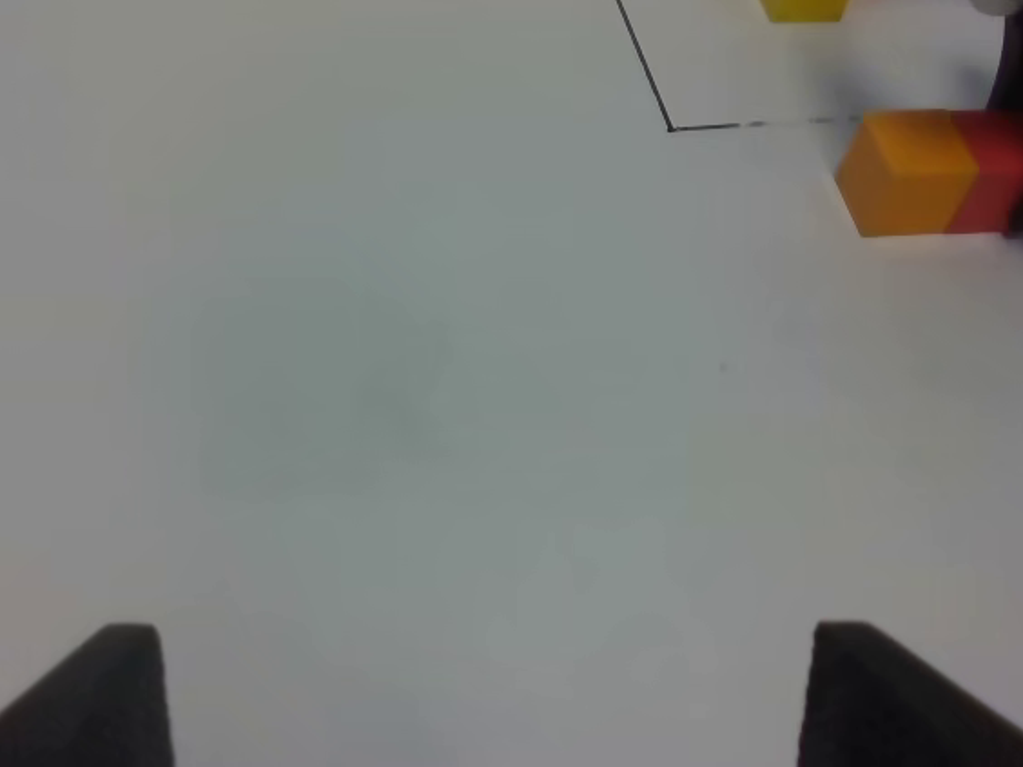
Operator: how wide would u say the orange block at pixel (906, 176) is
Robot: 6.2 cm
Operator: How far apart, point to point, are the cube at pixel (998, 138) and the orange block at pixel (906, 176)?
Robot: 4.8 cm
Operator: What depth does the camera see the cube at pixel (998, 138) at?
Robot: 48.7 cm
